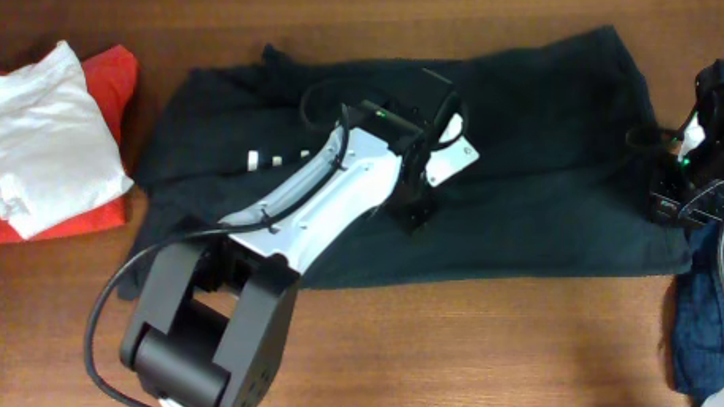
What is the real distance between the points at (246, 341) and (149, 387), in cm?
9.7
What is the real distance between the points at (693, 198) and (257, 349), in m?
0.55
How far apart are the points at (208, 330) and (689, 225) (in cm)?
58.7
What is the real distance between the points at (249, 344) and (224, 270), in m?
0.06
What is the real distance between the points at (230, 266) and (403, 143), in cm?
18.9
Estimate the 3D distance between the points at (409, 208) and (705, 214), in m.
0.34
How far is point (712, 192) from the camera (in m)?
0.80
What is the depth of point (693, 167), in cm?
80.8
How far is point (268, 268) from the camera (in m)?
0.47
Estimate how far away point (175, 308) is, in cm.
47.3
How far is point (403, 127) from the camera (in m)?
0.64
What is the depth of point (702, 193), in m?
0.81
